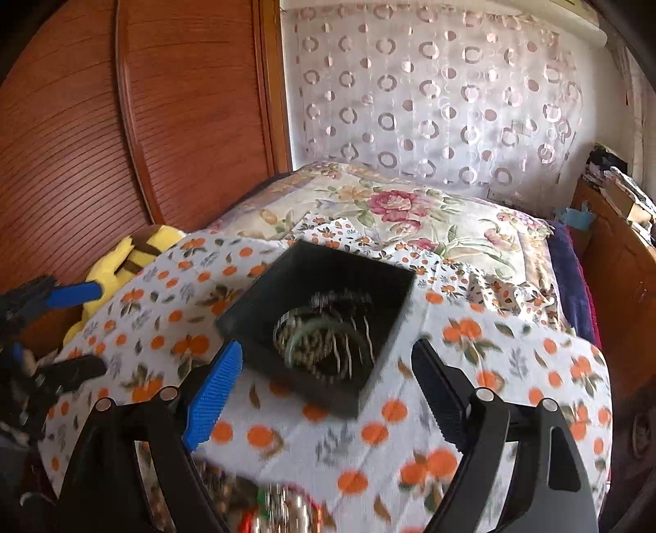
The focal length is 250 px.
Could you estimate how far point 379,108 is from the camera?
1.59 meters

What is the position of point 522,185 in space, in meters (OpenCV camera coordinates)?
(1.474, -0.689, 1.380)

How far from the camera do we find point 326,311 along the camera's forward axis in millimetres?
239

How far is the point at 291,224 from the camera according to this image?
90.0cm

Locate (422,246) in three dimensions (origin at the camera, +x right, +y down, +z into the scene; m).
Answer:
(0.317, -0.101, 0.790)

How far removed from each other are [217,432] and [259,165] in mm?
1250

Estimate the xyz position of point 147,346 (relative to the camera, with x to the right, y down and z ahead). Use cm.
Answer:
(-20.4, 8.0, 22.7)

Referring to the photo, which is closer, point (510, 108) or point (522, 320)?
point (522, 320)

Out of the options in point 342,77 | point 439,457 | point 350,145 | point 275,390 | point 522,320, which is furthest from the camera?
point 350,145

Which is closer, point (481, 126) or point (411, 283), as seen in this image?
point (411, 283)

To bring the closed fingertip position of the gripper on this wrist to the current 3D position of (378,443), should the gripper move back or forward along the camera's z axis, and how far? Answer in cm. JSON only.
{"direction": "forward", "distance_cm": 2.7}

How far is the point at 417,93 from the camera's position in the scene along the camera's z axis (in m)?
1.38

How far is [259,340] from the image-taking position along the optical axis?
22.2cm

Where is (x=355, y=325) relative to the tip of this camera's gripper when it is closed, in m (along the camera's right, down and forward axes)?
(0.025, 0.009, 0.100)

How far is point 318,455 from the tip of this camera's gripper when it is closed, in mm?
98

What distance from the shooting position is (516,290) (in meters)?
0.55

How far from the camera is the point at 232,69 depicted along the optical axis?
769mm

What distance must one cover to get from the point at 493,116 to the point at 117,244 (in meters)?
2.12

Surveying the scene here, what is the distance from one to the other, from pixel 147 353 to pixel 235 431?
0.14 m

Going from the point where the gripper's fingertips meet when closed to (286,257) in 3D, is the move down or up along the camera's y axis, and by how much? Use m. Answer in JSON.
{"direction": "up", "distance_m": 0.056}

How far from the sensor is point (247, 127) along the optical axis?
1.00 meters

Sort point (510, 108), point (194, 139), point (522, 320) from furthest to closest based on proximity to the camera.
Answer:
point (510, 108), point (194, 139), point (522, 320)

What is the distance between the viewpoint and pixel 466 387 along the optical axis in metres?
0.07

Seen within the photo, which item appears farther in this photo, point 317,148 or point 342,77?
point 317,148

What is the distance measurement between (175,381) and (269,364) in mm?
117

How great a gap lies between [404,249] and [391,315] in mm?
570

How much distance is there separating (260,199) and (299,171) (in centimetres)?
43.5
